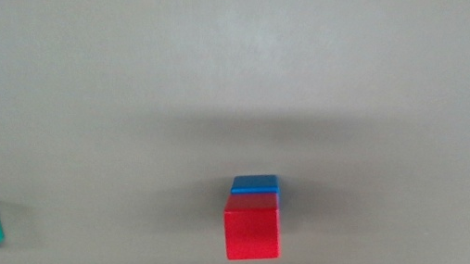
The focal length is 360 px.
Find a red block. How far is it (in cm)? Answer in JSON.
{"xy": [252, 232], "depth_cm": 32.6}
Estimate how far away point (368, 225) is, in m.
0.433
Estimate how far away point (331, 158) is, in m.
0.414
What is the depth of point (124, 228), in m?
0.418
